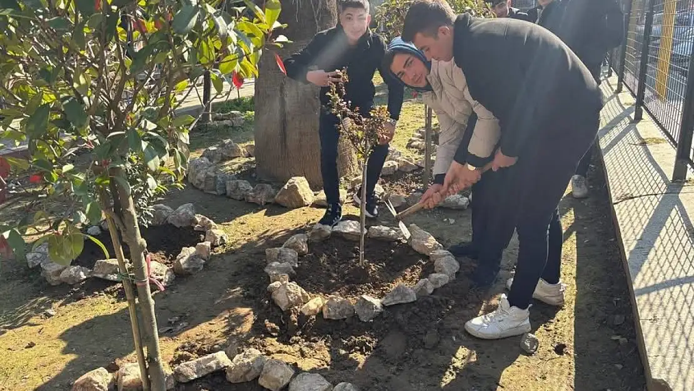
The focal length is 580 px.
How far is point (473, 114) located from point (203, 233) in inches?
91.4

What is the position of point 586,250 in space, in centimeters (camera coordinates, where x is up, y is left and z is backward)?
(-41, -177, -425)

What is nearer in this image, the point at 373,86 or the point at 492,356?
the point at 492,356

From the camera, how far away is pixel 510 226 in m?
3.64

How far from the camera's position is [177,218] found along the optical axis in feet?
15.3

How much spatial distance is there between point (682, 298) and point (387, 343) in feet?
4.96

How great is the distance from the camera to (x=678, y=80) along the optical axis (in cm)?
505

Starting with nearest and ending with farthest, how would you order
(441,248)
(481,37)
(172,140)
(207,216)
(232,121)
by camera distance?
(172,140) → (481,37) → (441,248) → (207,216) → (232,121)

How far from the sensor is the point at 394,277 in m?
3.84

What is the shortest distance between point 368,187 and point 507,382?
7.49 ft

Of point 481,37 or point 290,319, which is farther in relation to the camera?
point 290,319

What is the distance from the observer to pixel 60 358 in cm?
311

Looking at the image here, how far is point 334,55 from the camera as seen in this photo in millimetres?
4227

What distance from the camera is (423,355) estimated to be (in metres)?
3.04

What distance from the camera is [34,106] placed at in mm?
1646

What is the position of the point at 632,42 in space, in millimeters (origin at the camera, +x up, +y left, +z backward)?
(2018, -3761, -7598)

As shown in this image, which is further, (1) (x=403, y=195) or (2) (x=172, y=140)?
(1) (x=403, y=195)

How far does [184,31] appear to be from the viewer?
1332 millimetres

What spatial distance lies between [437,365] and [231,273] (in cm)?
168

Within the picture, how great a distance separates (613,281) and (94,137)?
3257 millimetres

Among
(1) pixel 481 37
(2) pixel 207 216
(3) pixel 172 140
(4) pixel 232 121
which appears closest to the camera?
(3) pixel 172 140

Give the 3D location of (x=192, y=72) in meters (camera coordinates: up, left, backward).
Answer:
(0.37, 0.47, -1.75)

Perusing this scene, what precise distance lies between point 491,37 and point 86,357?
265 cm
